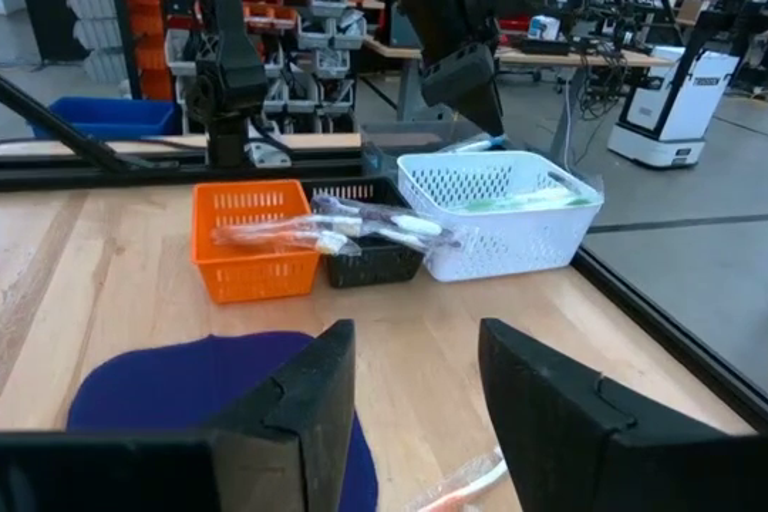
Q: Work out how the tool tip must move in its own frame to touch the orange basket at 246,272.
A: Left: 5 inches, down: 4 inches, forward: 11 inches
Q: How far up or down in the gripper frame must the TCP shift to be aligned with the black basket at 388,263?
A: Down: 4 inches
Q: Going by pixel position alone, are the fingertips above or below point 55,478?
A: Above
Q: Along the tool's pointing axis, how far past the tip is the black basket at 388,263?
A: 12 inches
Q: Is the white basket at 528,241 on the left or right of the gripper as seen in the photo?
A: Right
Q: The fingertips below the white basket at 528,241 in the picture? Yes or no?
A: Yes
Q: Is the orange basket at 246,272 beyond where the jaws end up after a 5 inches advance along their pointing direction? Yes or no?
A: Yes
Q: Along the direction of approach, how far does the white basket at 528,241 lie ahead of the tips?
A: 14 inches
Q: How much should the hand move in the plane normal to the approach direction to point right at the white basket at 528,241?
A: Right: 6 inches, down: 4 inches
